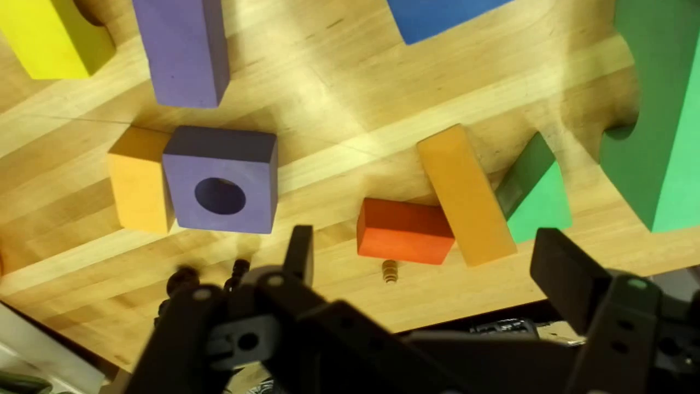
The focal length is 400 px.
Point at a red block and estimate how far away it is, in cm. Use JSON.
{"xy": [404, 233], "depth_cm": 32.4}
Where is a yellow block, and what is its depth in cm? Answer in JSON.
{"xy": [448, 157], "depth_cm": 29.6}
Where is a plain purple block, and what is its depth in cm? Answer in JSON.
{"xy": [181, 23], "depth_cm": 21.8}
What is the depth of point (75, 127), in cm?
30.6
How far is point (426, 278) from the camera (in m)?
0.423
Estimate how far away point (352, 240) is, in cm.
38.5
